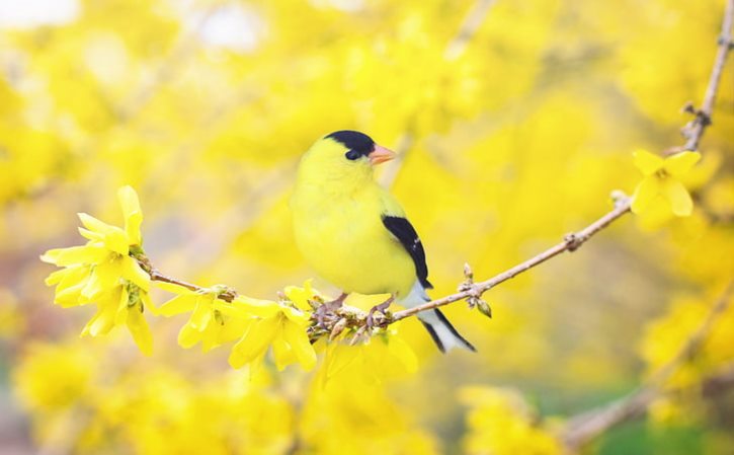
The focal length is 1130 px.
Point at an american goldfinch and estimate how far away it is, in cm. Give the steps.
Location: (361, 230)
Edges: (311, 147), (440, 350)
Size in pixels = sqrt((440 - 311)^2 + (350 - 147)^2) = 241 px
Real size ≈ 11.1 cm
Depth = focal length * real size / size in pixels = 1130 * 11.1 / 241 = 52.0 cm
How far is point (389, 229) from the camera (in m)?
0.531
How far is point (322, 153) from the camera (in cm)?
52.1
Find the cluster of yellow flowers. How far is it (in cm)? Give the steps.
Location: (210, 312)
Edges: (48, 251), (315, 353)
Size in pixels = sqrt((315 - 48)^2 + (353 - 251)^2) = 286 px
Real size ≈ 12.7 cm
Depth = focal length * real size / size in pixels = 1130 * 12.7 / 286 = 50.2 cm
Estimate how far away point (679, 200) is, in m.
0.534
